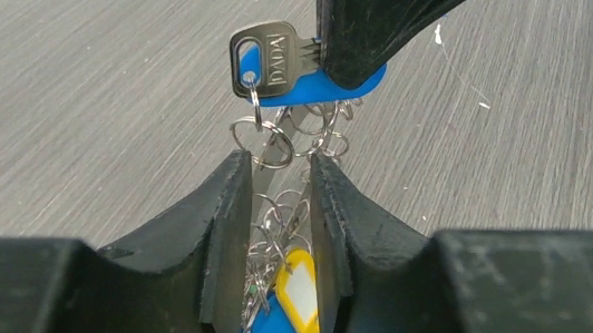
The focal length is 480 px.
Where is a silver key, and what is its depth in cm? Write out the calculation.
Pixel: (290, 52)
Edges: (231, 59), (319, 59)
Size in pixels = 319 − 231 = 88 px
Real size ≈ 2.6 cm
Depth = focal length × real size ÷ size in pixels = 480 × 2.6 ÷ 88 = 14.2 cm
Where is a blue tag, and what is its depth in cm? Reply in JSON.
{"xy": [317, 90], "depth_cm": 15.0}
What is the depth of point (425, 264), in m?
0.037
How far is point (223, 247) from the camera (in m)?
0.080
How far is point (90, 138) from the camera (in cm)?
36.1
